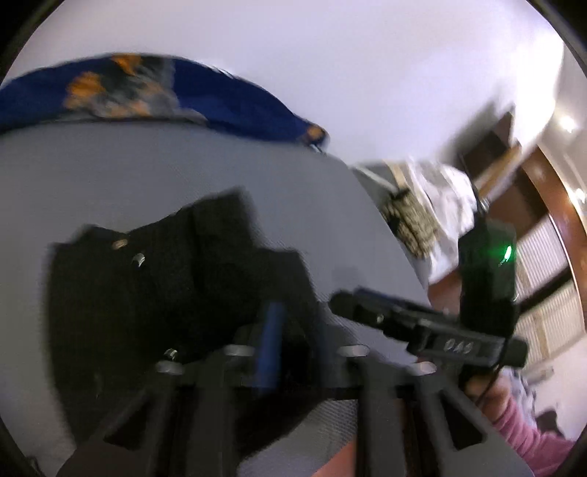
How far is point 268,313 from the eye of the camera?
0.11m

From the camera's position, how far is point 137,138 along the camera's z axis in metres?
0.28

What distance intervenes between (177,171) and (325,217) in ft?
0.94

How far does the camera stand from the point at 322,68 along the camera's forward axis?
44.0 cm

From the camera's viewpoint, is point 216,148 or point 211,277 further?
point 216,148

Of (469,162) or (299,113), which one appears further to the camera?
(469,162)

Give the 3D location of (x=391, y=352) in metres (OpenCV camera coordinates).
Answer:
(0.176, 0.188, 0.352)

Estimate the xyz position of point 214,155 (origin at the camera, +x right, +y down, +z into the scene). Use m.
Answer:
(-0.141, -0.164, 0.358)

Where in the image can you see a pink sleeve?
(524, 436)

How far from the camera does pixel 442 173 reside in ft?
3.39

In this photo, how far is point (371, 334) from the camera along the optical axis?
0.34 meters

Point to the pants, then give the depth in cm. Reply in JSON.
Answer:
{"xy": [146, 293], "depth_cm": 16.6}

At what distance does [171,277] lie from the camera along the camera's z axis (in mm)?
174

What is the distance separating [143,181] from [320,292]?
0.30 metres

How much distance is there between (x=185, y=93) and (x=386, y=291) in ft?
1.81

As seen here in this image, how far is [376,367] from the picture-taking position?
6.9 centimetres

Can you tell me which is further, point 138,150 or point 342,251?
point 342,251

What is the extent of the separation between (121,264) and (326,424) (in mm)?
290

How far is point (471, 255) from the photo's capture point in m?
0.15
